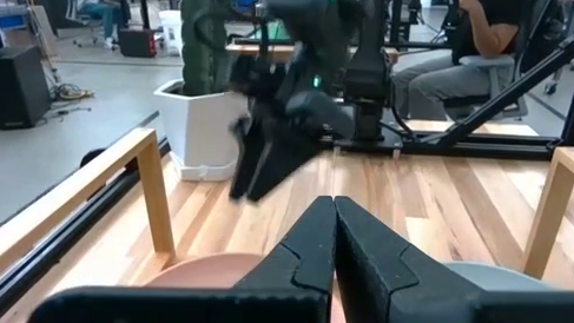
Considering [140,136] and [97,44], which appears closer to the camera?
[140,136]

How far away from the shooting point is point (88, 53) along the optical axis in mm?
4920

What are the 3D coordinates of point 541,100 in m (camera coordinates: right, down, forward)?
(2.151, -0.511, 3.095)

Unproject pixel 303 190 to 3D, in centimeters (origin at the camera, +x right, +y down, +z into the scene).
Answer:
(2.6, 4.4, 58.6)

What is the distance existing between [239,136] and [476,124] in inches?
17.28

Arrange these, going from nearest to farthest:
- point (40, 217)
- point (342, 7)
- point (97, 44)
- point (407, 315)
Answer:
point (407, 315) → point (40, 217) → point (342, 7) → point (97, 44)

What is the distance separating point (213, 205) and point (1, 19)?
161.28 inches

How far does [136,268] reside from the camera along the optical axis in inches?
17.37

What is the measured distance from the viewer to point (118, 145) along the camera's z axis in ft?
1.098

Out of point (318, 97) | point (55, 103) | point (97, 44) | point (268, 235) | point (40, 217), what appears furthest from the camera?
point (97, 44)

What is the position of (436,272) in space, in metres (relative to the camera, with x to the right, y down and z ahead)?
(0.025, 0.018, 0.063)

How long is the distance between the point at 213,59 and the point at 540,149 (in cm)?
58.1

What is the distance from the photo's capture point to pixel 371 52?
62.2 centimetres

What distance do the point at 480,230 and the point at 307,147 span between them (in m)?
0.286

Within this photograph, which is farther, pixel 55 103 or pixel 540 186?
pixel 55 103

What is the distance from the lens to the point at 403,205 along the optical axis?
0.545 m

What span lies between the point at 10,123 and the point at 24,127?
0.101 metres

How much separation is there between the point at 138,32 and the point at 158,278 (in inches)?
186.63

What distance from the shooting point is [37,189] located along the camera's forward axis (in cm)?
208.1

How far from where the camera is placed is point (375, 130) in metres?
0.689

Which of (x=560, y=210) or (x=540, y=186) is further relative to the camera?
(x=540, y=186)

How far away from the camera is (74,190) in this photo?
0.267m

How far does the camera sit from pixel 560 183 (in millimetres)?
324
